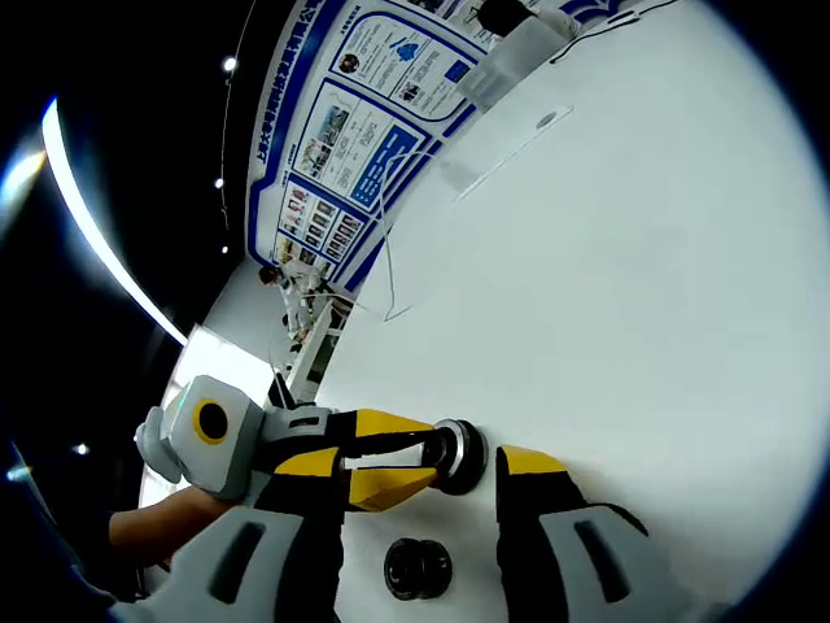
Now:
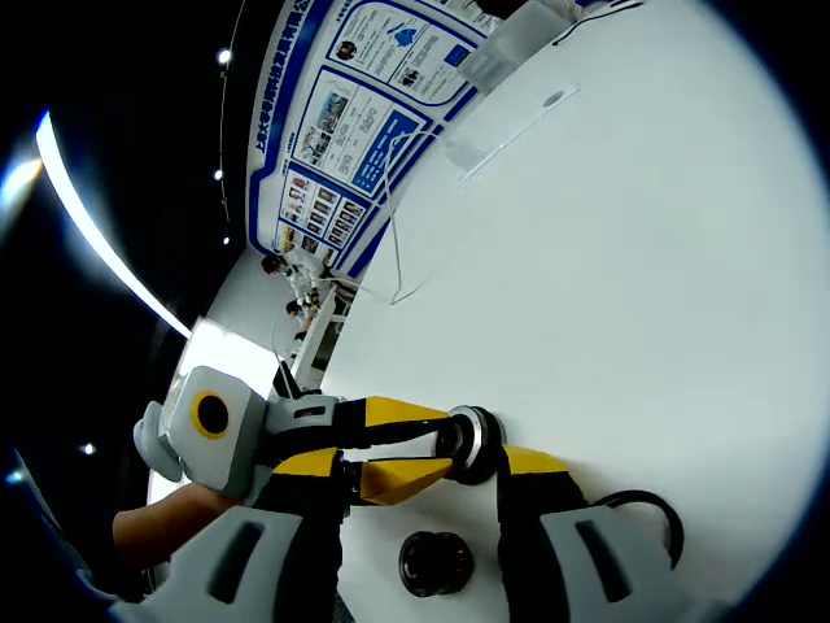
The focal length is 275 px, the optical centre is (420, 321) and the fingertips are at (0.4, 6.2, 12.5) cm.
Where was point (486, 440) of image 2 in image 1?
[468, 451]
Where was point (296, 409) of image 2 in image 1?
[291, 419]
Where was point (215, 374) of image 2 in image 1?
[216, 383]
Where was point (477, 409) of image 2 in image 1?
[461, 422]
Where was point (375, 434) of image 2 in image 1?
[365, 444]
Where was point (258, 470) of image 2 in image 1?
[254, 475]
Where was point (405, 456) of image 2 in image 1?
[393, 465]
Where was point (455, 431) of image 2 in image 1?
[440, 443]
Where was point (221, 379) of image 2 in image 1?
[221, 388]
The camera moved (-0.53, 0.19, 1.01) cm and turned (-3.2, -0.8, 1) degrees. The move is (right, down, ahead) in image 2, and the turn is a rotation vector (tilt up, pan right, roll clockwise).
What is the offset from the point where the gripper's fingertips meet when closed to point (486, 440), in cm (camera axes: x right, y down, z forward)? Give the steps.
In image 1: (468, 451)
Lens distortion: too large to triangulate
Depth ≈ 11.9 cm
Right of the camera ≈ 3.1 cm
Down from the camera ≈ 5.6 cm
From the fingertips = (right, down, depth) − fingertips = (3.1, 5.6, 11.9) − (0.4, 6.2, 12.5) = (2.7, -0.6, -0.6) cm
Would closing now pinch that exact spot? maybe
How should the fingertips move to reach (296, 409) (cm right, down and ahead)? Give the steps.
In image 1: (291, 419)
Lens distortion: too large to triangulate
Depth ≈ 16.2 cm
Right of the camera ≈ -8.2 cm
Down from the camera ≈ 5.8 cm
From the fingertips = (right, down, depth) − fingertips = (-8.2, 5.8, 16.2) − (0.4, 6.2, 12.5) = (-8.6, -0.4, 3.7) cm
Would closing now pinch that exact spot? no
